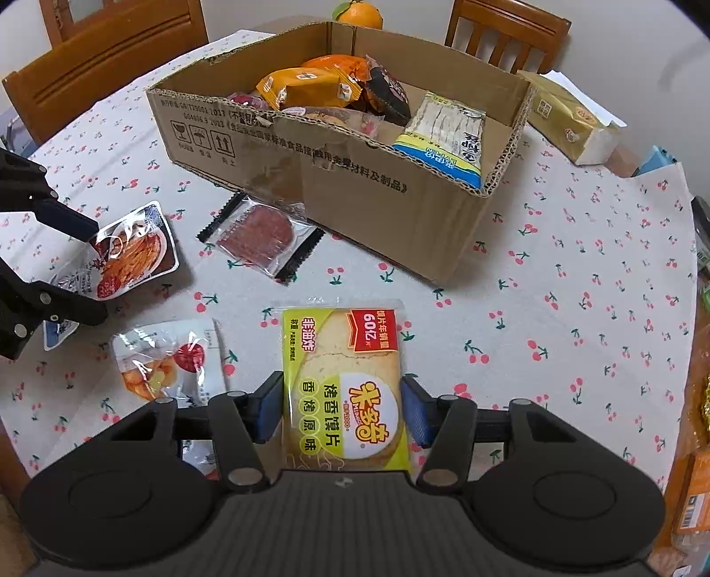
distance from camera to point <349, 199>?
18 centimeters
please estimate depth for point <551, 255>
22 centimeters
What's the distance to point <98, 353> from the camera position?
17 centimeters
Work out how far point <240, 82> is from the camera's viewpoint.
26 centimeters
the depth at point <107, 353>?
17 centimeters
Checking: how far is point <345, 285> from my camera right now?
20 centimeters
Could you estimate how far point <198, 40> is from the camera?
43 centimeters
